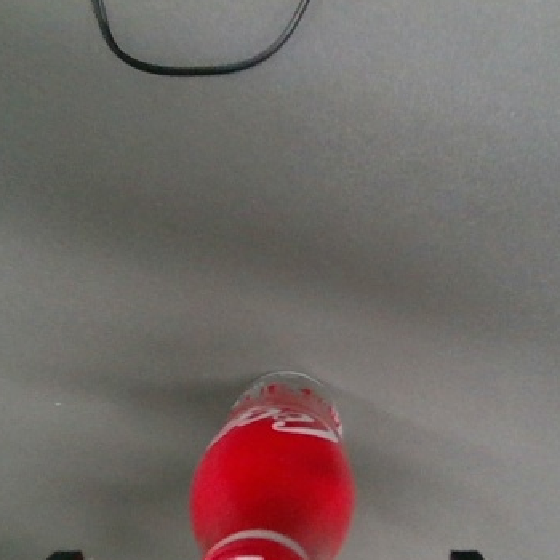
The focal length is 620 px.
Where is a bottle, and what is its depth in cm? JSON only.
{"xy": [271, 485], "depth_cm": 16.3}
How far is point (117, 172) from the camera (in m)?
0.287
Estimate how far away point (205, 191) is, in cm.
28.8
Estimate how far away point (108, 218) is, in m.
0.289
